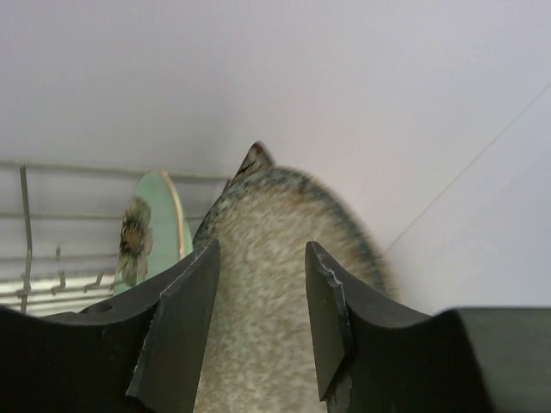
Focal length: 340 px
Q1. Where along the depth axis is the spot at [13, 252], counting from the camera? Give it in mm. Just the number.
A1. 355

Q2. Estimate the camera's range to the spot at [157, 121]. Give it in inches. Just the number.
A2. 12.0

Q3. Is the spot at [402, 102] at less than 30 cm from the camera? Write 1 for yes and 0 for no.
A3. 0

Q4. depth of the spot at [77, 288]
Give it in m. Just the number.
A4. 0.374

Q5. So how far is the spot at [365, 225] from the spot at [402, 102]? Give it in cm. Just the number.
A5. 23.7

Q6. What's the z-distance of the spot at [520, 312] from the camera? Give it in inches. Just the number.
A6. 1.4

